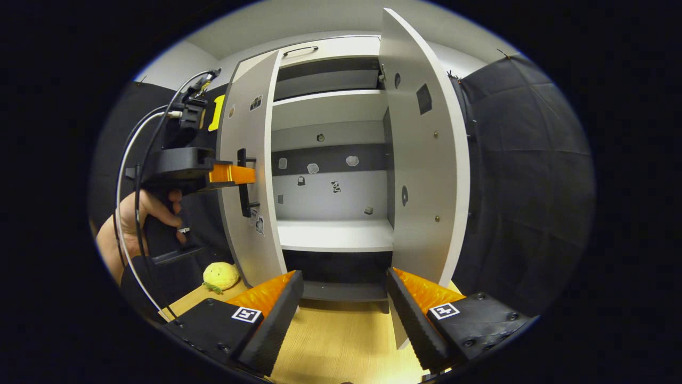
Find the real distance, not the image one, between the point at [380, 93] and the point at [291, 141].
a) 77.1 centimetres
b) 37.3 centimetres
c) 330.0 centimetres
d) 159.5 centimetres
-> b)
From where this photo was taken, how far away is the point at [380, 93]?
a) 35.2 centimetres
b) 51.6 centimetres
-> a)
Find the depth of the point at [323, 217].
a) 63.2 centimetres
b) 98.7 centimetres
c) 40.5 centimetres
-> a)
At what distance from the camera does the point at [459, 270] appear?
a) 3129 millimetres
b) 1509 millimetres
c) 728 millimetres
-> c)
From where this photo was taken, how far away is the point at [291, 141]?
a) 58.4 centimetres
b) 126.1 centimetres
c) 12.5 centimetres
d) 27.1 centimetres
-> a)
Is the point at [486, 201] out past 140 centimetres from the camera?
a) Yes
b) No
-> b)
